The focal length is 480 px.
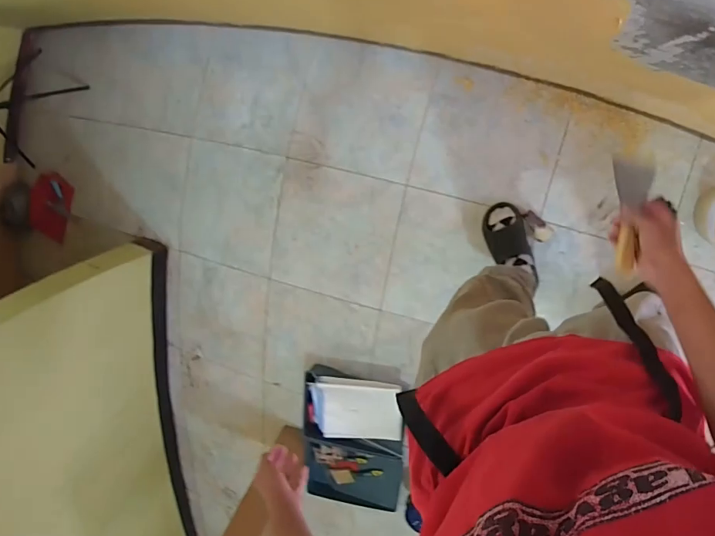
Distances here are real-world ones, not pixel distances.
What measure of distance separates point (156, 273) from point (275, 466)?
126.5 cm

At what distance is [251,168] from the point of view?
61.10 inches

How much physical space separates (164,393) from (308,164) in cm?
123.6

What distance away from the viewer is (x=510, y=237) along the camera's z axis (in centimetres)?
128.6

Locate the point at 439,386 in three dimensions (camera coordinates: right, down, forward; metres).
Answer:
(0.092, 0.137, 0.532)

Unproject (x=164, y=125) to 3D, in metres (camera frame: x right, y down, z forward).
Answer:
(-0.764, -0.511, 1.632)

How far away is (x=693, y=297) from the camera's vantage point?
448mm

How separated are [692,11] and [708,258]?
1166mm

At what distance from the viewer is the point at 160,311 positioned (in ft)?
6.03

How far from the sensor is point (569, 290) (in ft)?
4.25

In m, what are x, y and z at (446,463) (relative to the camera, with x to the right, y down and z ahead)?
(0.070, 0.172, 0.390)

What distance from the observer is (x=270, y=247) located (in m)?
1.61

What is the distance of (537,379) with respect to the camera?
0.43m

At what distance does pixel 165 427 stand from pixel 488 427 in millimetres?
2079

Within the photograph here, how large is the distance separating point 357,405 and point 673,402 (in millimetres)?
1318

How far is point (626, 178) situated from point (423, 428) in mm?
430

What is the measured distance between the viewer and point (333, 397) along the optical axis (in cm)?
159.8

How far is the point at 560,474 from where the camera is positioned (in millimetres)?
268
